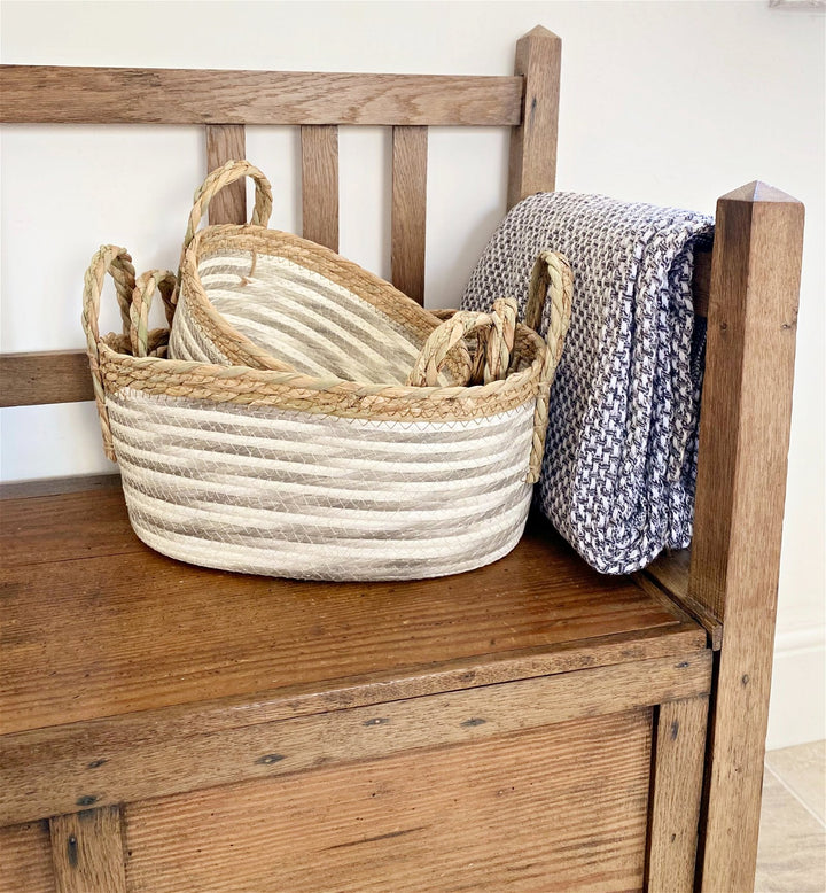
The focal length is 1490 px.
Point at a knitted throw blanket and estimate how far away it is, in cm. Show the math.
Location: (613, 369)
Edge pixels: (592, 196), (637, 568)
Span in pixels = √((637 − 592)² + (568 − 196)²) = 375 px
True span ≈ 28.3 cm
Depth = focal length × true span ÷ span in pixels = 1490 × 28.3 ÷ 375 = 112.4 cm
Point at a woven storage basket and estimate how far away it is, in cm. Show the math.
Location: (325, 443)
Edge pixels: (104, 433), (542, 453)
Span in pixels = √((542 − 104)² + (453 − 433)²) = 438 px
True span ≈ 32.4 cm
Depth = focal length × true span ÷ span in pixels = 1490 × 32.4 ÷ 438 = 110.2 cm
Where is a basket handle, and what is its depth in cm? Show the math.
Location: (560, 300)
Edge pixels: (535, 481), (555, 251)
Span in pixels = √((555 − 535)² + (481 − 251)²) = 231 px
True span ≈ 17.5 cm
Depth = focal length × true span ÷ span in pixels = 1490 × 17.5 ÷ 231 = 112.9 cm
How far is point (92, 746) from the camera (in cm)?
97.3
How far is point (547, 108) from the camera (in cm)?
134.7
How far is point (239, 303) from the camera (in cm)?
122.7
